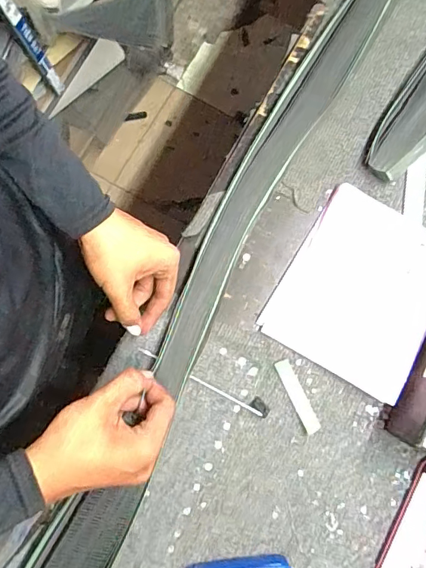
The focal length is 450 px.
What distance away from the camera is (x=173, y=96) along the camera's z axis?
4.995 ft

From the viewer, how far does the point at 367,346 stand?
20.49 inches

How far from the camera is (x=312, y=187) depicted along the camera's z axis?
1.773 feet

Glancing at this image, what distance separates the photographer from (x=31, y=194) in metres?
0.39

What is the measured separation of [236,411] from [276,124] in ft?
1.12

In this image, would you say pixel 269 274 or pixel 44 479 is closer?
pixel 44 479

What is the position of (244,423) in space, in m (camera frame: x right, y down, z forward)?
(0.036, 0.152, 0.519)

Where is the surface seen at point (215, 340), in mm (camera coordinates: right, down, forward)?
(3, 62, 527)

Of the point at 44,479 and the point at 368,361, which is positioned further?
the point at 368,361

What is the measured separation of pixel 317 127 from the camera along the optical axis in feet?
1.77

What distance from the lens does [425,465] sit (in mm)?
503

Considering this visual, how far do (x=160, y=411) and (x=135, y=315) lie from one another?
9.6 cm

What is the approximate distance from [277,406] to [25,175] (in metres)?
0.35

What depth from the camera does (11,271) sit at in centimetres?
35.3

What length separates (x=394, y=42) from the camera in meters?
0.55

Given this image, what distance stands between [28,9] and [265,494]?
0.83 metres

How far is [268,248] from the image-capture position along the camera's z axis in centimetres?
53.6

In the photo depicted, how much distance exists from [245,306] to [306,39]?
1.145 ft

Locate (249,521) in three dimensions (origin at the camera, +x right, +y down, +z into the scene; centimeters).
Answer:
(3.9, 25.1, 51.0)

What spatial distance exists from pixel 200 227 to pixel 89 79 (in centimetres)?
95.6

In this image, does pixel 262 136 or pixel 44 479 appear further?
pixel 262 136
